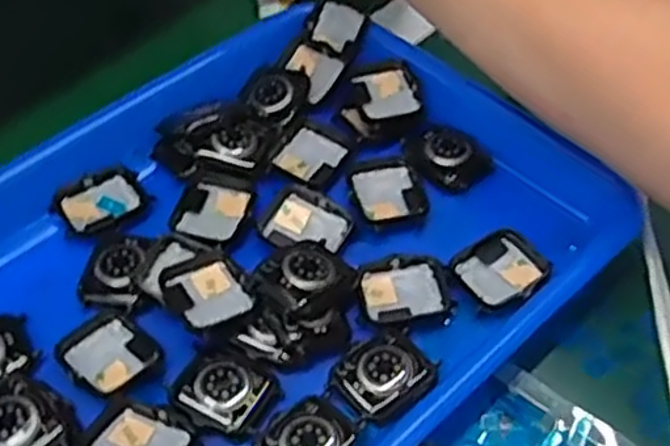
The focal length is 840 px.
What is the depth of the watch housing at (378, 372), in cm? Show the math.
Edges: (351, 407), (415, 344)
True size ≈ 4.0 cm
Size in pixels = sqrt((415 - 351)^2 + (407 - 344)^2) = 90 px
Distance = focal length * true size / size in pixels = 840 * 4.0 / 90 = 37.3 cm
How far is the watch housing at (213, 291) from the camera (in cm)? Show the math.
Edges: (167, 308), (242, 276)
True size ≈ 3.8 cm
Size in pixels = sqrt((242 - 167)^2 + (308 - 276)^2) = 82 px
Distance = focal length * true size / size in pixels = 840 * 3.8 / 82 = 38.9 cm
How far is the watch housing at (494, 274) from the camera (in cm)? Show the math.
Edges: (475, 243), (527, 297)
True size ≈ 3.7 cm
Size in pixels = sqrt((527 - 475)^2 + (297 - 243)^2) = 75 px
Distance = focal length * true size / size in pixels = 840 * 3.7 / 75 = 41.4 cm
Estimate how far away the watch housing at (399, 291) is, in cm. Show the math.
Edges: (357, 291), (447, 291)
True size ≈ 4.4 cm
Size in pixels = 447 - 357 = 90 px
Distance = focal length * true size / size in pixels = 840 * 4.4 / 90 = 41.1 cm
